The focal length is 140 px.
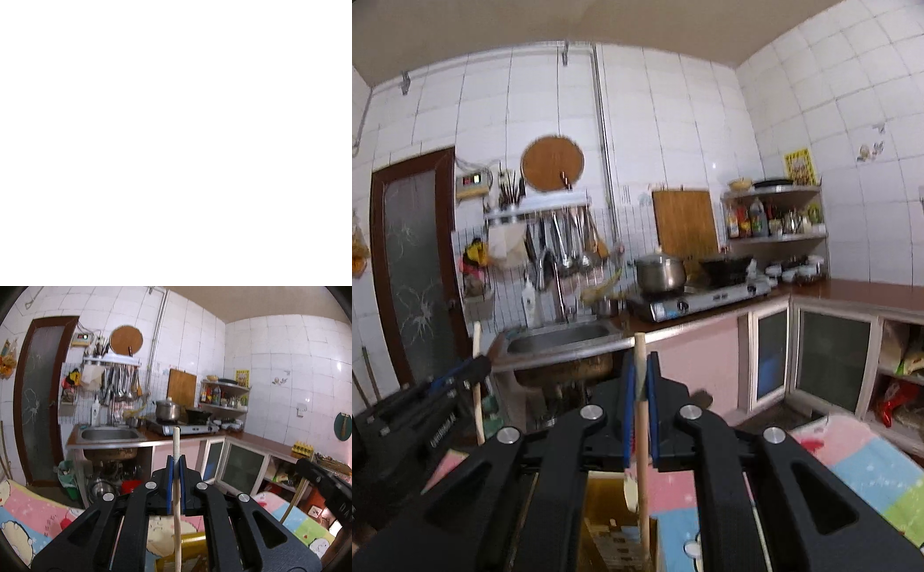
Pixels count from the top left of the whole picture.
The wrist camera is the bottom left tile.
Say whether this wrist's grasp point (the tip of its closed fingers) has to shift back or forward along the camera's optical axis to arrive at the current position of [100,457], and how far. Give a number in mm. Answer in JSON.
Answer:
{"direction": "forward", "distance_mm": 702}

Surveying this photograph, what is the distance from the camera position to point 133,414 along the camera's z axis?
1356mm

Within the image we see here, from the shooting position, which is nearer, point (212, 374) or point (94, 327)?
point (94, 327)

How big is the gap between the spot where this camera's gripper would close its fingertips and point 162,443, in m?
0.863

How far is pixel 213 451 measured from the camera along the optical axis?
4.663 ft

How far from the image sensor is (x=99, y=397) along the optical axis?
1.121m

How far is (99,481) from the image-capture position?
0.944m

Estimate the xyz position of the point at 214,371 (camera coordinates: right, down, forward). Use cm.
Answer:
(61.4, -86.6, 199.7)

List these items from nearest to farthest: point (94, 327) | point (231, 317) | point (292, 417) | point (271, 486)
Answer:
point (94, 327), point (271, 486), point (292, 417), point (231, 317)

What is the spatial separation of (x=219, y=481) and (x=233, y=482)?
7.55 inches

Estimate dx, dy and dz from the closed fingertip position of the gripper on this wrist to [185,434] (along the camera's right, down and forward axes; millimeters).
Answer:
(89, 46, 1093)

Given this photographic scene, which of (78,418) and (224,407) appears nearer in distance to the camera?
(78,418)

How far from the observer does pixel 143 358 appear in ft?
4.322

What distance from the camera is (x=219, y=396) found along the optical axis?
71.92 inches

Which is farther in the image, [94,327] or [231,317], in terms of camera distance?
[231,317]

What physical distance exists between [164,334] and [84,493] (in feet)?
6.019

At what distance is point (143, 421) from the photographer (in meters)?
1.361

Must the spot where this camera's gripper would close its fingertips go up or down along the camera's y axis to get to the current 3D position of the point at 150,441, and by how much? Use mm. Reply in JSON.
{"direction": "down", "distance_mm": 71}

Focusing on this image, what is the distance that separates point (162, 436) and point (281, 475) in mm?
1257

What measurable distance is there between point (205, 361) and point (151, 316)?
1026 millimetres

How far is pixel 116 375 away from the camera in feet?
3.725

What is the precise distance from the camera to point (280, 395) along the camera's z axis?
1.378m

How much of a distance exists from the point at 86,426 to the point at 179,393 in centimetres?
114.5

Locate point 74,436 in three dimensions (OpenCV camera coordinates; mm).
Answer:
(-716, 74, 762)

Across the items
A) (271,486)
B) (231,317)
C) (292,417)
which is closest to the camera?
(271,486)

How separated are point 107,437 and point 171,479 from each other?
967 mm

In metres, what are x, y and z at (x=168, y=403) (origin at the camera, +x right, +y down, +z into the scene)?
(-0.065, -0.199, 1.196)
